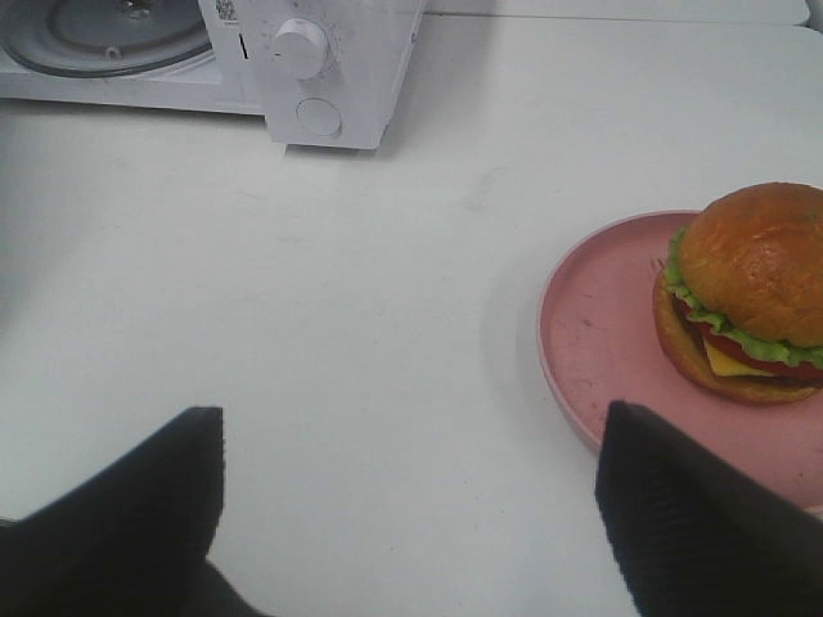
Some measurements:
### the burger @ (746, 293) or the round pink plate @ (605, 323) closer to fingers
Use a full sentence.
Between the burger @ (746, 293) and the round pink plate @ (605, 323), the end effector is closest to the burger.

